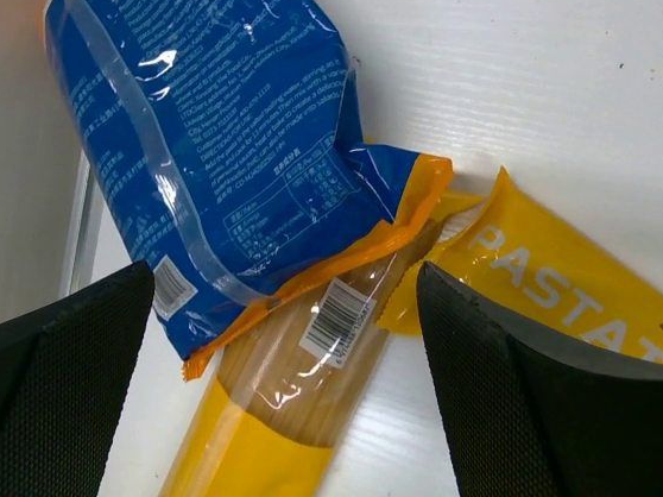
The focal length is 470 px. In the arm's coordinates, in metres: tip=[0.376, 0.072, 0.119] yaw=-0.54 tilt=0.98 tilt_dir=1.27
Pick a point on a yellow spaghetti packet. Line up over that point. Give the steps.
Yellow spaghetti packet: pixel (521, 256)
Where the gripper would land: (321, 263)
Gap right in the picture ≈ 0.077 m
Gap up in the picture ≈ 0.003 m
Picture right, in the arm's axes = (cos(yaw), sin(yaw)) = (cos(-0.54), sin(-0.54)) = (0.858, -0.514)
Picture up, in the arm's axes = (-sin(yaw), cos(yaw)) = (0.514, 0.858)
Move = gap right · picture right + gap up · picture up = 0.077 · (0.858, -0.514) + 0.003 · (0.514, 0.858) = (0.068, -0.037) m
Target = tip + move = (0.376, 0.072) + (0.068, -0.037) = (0.444, 0.035) m
Distance to move = √(0.068² + (-0.037)²) = 0.077 m
Lined up already (within 0.02 m)? 0.077 ≥ 0.02, so no
